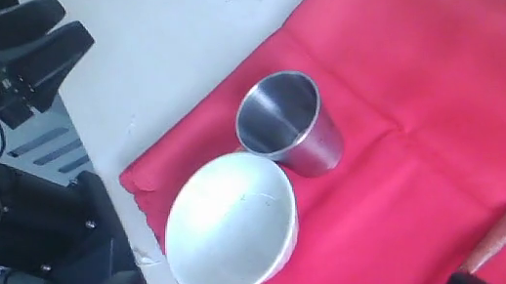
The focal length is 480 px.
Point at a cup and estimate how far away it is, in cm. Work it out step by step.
Pixel: (285, 126)
Opposite edges: (261, 80), (309, 176)
Apparent size = sqrt((309 - 261)^2 + (176 - 80)^2) = 107 px
True size: about 9.3 cm
Depth = focal length * true size / apparent size = 480 * 9.3 / 107 = 41.7 cm
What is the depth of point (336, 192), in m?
0.424
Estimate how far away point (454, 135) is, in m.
0.393
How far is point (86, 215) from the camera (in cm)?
55.2
